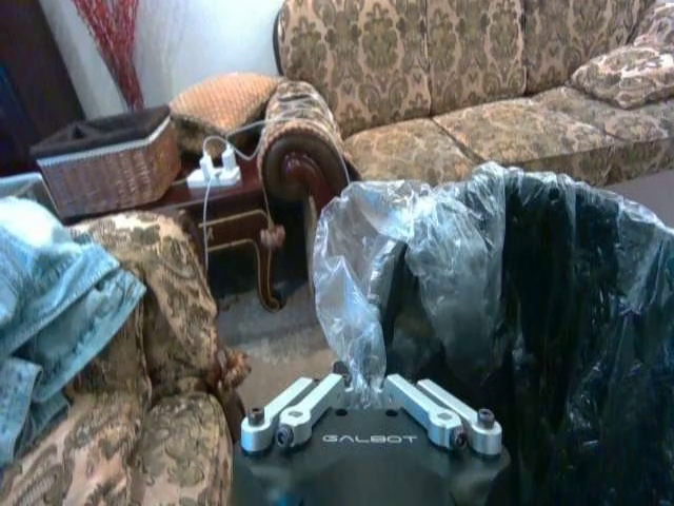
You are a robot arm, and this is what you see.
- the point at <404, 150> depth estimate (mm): 1507
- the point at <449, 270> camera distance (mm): 192
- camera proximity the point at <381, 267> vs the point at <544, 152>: point at <381, 267>
